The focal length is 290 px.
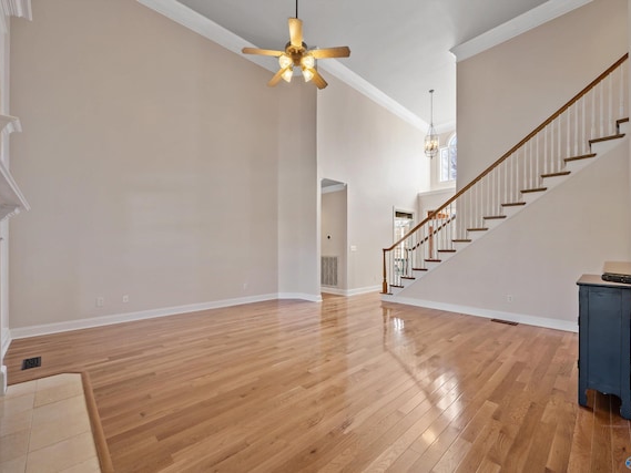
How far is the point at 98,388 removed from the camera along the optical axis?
2406mm

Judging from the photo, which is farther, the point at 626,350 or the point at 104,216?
the point at 104,216

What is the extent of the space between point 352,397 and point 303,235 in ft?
13.7

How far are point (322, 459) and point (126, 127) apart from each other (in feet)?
16.2

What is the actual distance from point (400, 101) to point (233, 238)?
588 cm

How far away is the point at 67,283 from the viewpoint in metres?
3.89

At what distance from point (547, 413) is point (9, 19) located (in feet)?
21.5

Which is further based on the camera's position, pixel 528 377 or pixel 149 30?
pixel 149 30

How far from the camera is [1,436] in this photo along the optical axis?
5.89 ft

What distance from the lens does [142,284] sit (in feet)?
14.8

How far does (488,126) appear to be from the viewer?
18.2ft

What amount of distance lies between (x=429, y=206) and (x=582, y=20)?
5079 millimetres

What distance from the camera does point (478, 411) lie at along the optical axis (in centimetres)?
204

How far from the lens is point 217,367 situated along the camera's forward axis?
9.16ft

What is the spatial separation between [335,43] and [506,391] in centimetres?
611

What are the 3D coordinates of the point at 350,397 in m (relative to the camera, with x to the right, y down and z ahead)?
(0.27, 1.23, 2.23)

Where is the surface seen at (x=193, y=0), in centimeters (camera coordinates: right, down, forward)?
(-195, -377, 467)

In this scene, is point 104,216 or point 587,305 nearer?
point 587,305

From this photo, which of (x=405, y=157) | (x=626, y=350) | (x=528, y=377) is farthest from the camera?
(x=405, y=157)

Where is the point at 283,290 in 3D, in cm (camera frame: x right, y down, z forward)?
(-69, 118, 632)

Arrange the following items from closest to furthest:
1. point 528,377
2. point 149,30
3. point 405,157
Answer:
point 528,377
point 149,30
point 405,157

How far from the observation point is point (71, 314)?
12.9ft

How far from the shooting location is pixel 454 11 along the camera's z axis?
4.92 m
